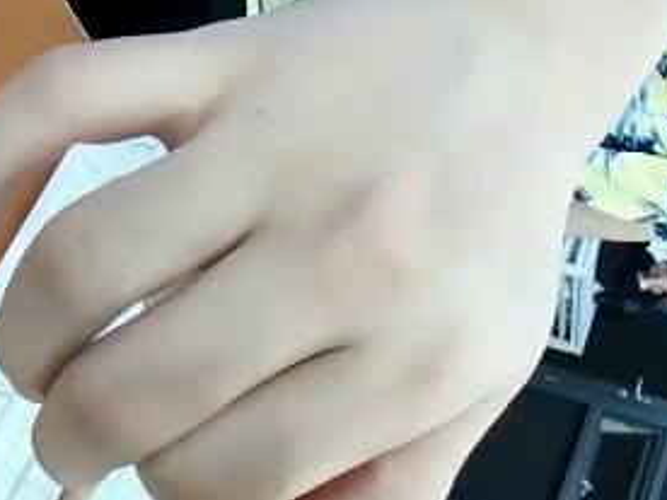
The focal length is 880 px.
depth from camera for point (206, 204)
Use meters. It's 0.161 meters away.
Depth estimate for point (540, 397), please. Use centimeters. 541.9 centimeters from the camera.
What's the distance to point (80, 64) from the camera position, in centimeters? I'd estimate 17.1 centimeters.
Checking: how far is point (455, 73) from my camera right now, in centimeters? Roughly 18.1 centimeters from the viewpoint.
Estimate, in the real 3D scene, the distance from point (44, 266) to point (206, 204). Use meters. The distance is about 0.033 meters.
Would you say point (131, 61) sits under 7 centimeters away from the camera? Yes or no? no
